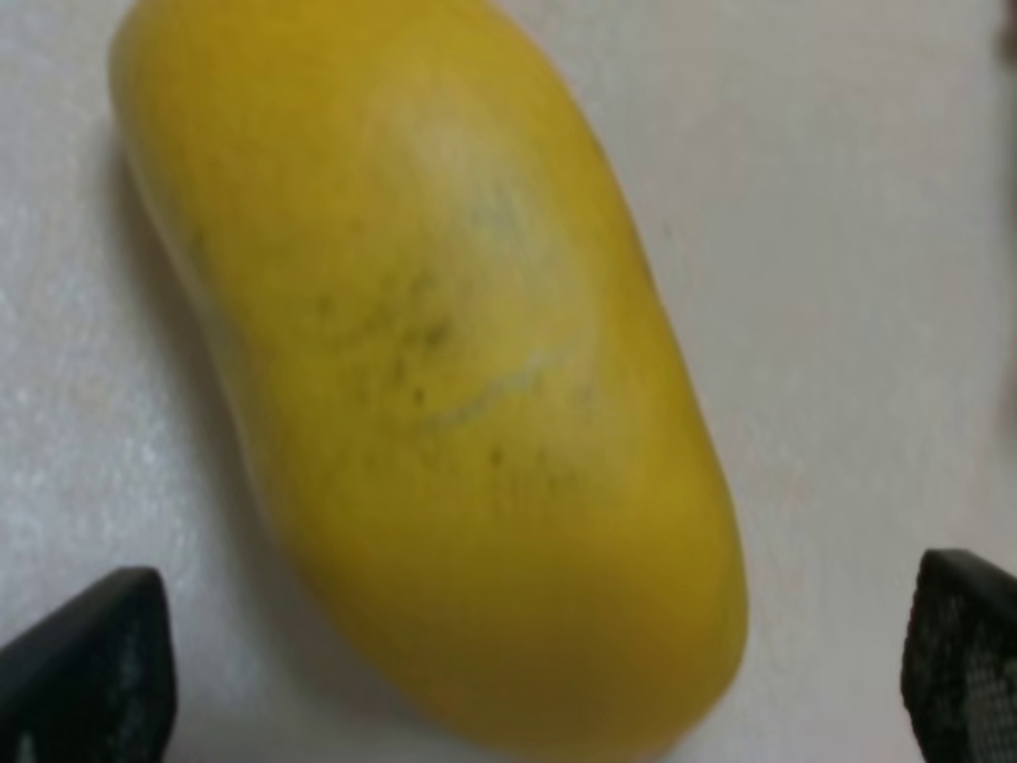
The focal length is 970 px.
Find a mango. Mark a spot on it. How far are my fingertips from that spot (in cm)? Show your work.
Where the fingertips would meet: at (531, 625), depth ≈ 12.0 cm
Mango: at (383, 197), depth ≈ 10.3 cm
Forward = object depth - fingertip depth = 10.3 - 12.0 = -1.7 cm
Right of the fingertips ≈ -1.6 cm
Down from the fingertips ≈ -5.0 cm
Straight-line distance = sqrt(forward^2 + right^2 + down^2) = sqrt((-1.7)^2 + (-1.6)^2 + (-5.0)^2) = 5.5 cm
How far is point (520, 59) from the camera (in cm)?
11.1
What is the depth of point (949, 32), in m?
0.171
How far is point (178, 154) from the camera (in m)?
0.111
